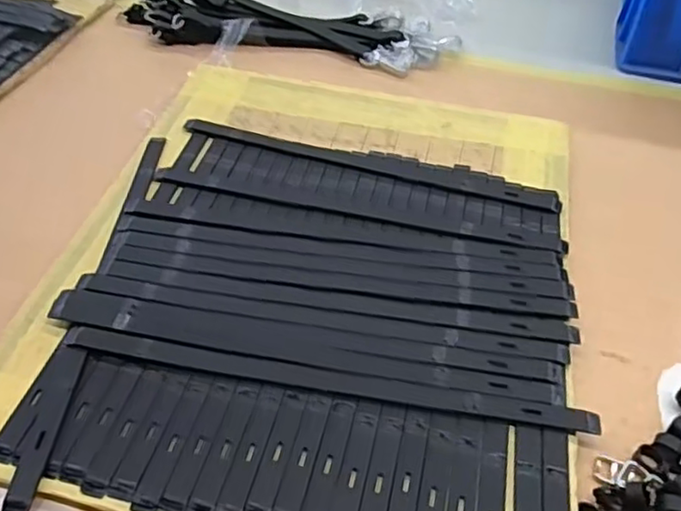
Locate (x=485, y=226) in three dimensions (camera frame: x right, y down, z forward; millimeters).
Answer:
(121, -24, 535)

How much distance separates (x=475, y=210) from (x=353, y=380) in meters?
0.20

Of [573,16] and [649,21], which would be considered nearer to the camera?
[649,21]

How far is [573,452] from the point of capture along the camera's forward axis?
1.292 ft

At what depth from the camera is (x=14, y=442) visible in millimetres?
387

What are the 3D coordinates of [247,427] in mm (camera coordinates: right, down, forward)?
(-59, 108, 401)

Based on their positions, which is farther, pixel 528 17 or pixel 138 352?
pixel 528 17

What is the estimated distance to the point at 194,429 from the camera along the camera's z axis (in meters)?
0.40

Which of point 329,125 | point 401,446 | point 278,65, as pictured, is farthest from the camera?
point 278,65

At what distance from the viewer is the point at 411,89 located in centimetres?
70.1

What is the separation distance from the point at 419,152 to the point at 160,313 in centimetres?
29.1

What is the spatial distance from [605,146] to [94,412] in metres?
0.51

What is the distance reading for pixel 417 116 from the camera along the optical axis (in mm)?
653

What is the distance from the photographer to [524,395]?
414 millimetres

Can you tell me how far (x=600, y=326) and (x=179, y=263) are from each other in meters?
0.32

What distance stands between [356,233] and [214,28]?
380 mm

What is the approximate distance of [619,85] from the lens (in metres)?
0.69

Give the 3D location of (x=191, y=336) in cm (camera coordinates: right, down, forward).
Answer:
(-10.4, 5.6, 44.3)

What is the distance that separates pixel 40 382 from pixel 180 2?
0.57 meters

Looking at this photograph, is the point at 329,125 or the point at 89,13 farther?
the point at 89,13

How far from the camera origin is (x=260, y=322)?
459 mm

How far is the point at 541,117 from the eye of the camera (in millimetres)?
650

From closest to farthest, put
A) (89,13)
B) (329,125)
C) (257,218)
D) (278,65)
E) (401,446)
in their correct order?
(401,446)
(257,218)
(329,125)
(278,65)
(89,13)
